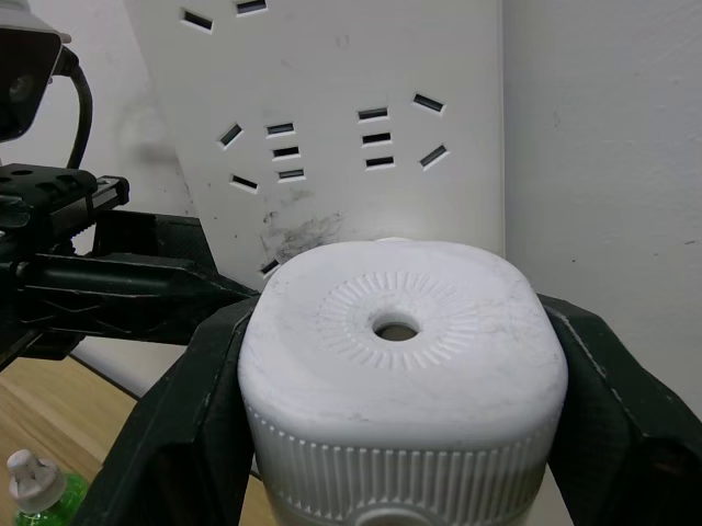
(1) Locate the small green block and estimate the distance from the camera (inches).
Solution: I can't see the small green block here.
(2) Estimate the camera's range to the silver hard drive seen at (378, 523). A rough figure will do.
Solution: I don't see a silver hard drive.
(3) Tell me if pixel (533, 423) is nearer to the camera than 4.6 inches.
Solution: yep
(4) What's the distance from my viewpoint to the white mosquito repellent heater seen at (400, 363)? A rough figure will do.
Solution: It's 3 inches away.
(5) What's the camera's distance to pixel (307, 59)? A rough figure will do.
Solution: Looks like 4 inches.
